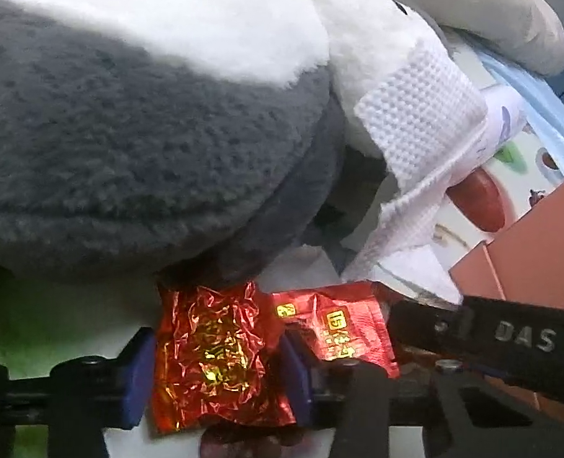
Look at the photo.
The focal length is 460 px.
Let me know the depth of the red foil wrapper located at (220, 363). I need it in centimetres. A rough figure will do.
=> approximately 16 cm
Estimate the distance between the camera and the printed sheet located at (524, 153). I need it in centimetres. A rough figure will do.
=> approximately 48 cm
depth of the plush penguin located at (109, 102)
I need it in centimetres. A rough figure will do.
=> approximately 10 cm
